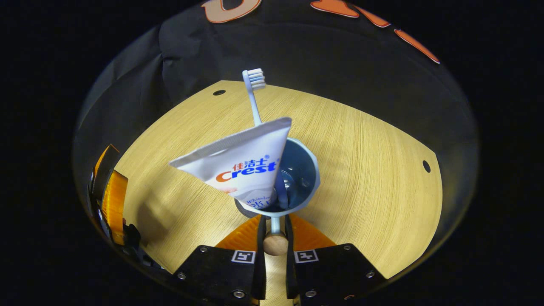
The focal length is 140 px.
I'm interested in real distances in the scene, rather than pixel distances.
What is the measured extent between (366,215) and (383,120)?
37.4 cm

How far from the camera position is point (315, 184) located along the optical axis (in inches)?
4.24

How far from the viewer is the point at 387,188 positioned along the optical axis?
0.19m

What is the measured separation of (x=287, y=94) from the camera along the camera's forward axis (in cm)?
39.0

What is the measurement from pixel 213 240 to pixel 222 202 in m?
0.07

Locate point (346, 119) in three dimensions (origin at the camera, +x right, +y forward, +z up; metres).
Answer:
(0.201, 0.326, 0.119)

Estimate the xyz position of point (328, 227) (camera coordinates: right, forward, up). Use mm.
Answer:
(80, 162, -115)

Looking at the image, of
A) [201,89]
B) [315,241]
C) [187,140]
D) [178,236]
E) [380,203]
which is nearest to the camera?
[315,241]

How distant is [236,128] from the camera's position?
0.932 ft

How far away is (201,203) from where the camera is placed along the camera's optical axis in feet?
0.60

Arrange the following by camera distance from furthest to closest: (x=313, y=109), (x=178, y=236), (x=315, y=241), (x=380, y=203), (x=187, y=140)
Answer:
(x=313, y=109)
(x=187, y=140)
(x=380, y=203)
(x=178, y=236)
(x=315, y=241)

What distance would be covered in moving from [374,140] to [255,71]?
0.32 m

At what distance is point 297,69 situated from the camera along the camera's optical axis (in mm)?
347

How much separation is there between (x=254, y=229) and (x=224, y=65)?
613 mm

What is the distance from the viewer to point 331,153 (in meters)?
0.25

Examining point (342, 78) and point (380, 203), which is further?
point (342, 78)

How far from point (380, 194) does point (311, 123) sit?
233mm

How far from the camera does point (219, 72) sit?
17.31 inches

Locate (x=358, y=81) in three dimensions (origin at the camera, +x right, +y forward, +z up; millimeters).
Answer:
(247, 276, 247)

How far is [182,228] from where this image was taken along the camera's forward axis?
15.4cm

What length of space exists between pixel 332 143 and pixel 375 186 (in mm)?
137

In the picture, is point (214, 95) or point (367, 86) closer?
point (367, 86)

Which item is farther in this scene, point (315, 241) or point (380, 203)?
point (380, 203)
